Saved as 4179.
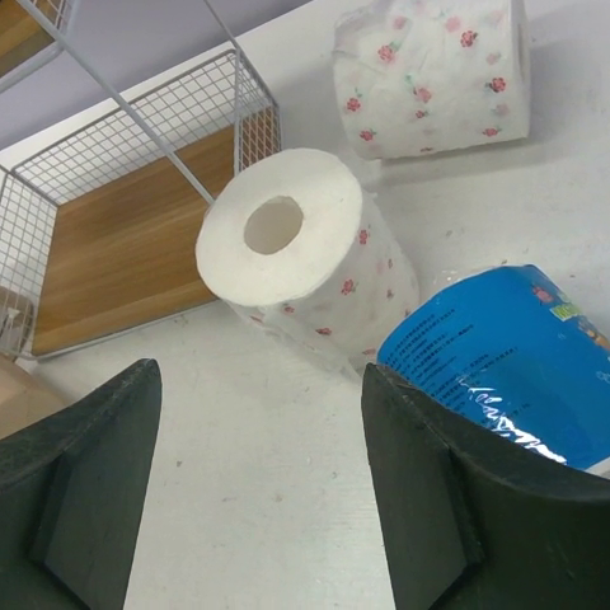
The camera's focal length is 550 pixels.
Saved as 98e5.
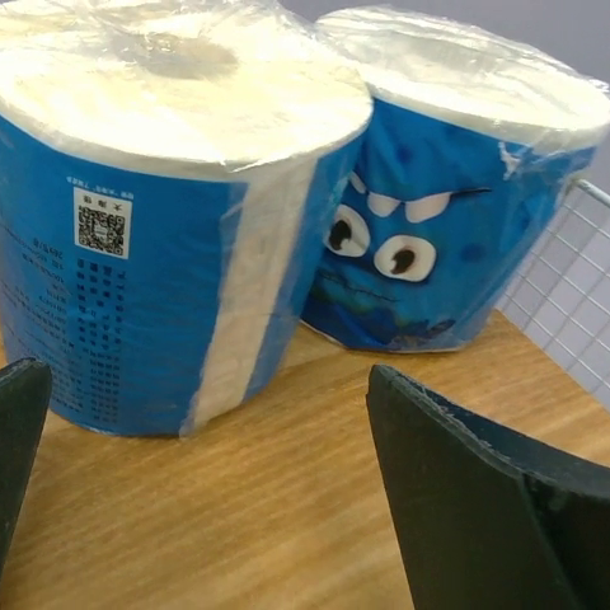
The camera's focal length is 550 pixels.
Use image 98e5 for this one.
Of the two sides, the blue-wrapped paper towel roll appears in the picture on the left.
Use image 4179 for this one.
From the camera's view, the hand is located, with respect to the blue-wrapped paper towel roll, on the left.
